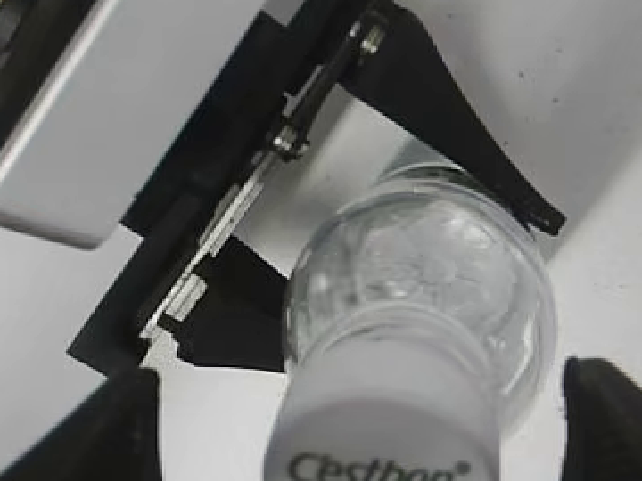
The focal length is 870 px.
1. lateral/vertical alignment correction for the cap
0.002 m right and 0.000 m down
